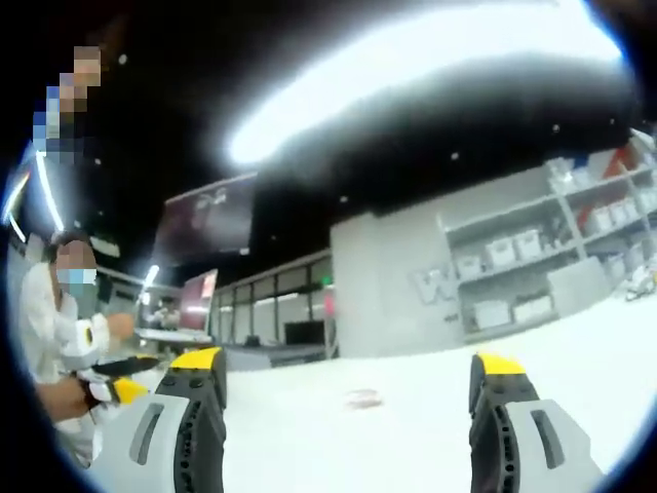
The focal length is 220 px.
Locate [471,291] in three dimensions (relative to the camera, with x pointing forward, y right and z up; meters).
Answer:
(2.380, 1.605, -0.431)

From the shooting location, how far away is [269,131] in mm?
1543

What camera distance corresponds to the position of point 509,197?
2.452 meters

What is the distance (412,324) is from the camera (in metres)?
2.734

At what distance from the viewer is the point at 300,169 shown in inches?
106.26

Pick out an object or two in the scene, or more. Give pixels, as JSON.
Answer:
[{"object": "shelves", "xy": [534, 257]}]

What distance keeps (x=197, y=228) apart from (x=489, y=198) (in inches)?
135.39

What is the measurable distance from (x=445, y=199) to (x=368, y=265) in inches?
62.33

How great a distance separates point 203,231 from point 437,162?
2.920 metres

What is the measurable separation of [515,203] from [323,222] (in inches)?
125.21

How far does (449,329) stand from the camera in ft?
8.087

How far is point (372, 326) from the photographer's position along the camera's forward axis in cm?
285.7

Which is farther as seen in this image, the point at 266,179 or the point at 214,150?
the point at 266,179

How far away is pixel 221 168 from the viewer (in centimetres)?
223.8

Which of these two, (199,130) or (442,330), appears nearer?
(199,130)

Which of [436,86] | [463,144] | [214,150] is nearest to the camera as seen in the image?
[436,86]

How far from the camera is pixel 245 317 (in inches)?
191.96

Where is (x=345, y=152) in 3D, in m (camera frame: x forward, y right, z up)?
(2.509, 0.019, 1.307)
